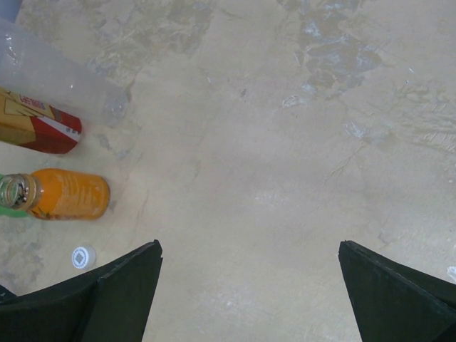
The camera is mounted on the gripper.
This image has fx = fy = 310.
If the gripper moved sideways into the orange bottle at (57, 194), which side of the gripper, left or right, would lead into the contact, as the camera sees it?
left

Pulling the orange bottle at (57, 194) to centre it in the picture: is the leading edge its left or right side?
right

